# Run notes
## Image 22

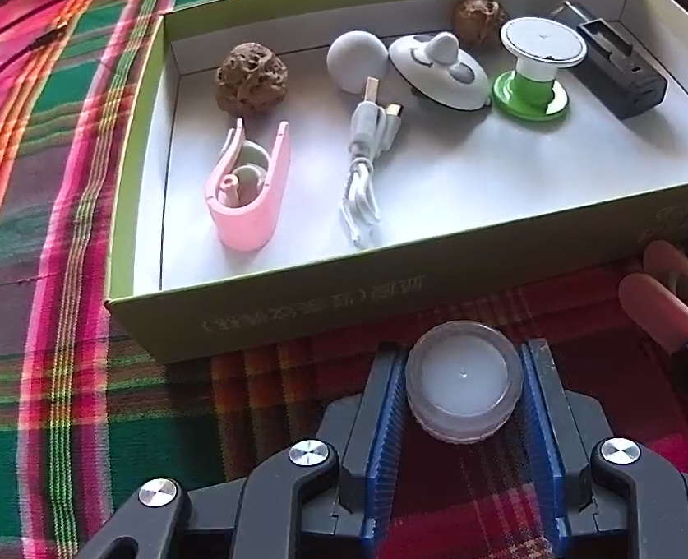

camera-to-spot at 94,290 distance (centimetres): 16.3
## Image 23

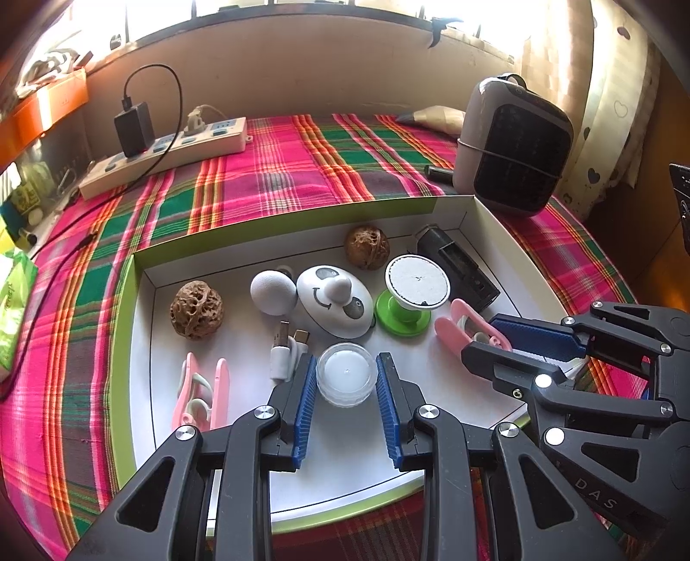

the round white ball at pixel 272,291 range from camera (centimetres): 12.9
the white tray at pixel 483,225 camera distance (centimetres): 17.5
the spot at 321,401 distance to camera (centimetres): 12.0
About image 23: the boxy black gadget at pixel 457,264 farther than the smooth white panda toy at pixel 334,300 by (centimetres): 2.3
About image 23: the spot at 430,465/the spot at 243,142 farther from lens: spot at 243,142
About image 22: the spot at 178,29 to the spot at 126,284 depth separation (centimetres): 7.0
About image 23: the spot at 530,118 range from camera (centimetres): 14.8
